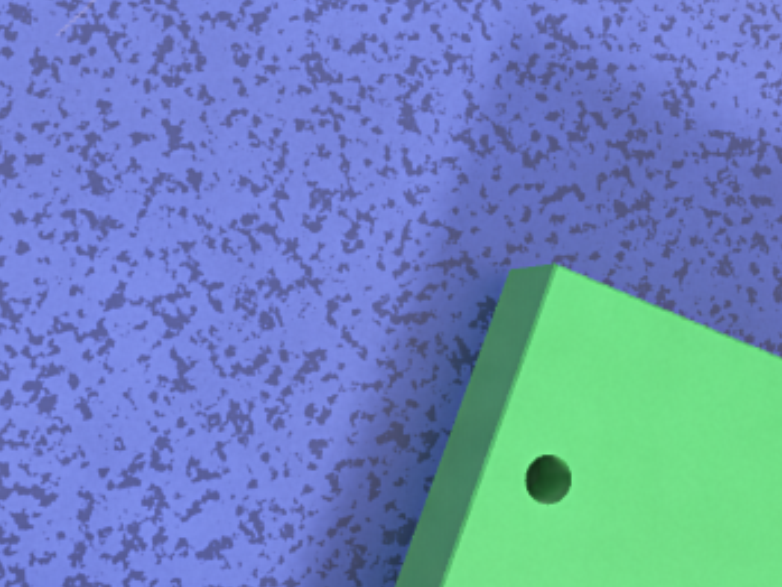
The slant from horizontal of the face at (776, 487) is 0°.
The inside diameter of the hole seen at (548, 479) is 8 mm.
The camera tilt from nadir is 11°.
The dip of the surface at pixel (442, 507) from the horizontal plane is 90°.
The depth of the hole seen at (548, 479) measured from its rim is 15 mm.
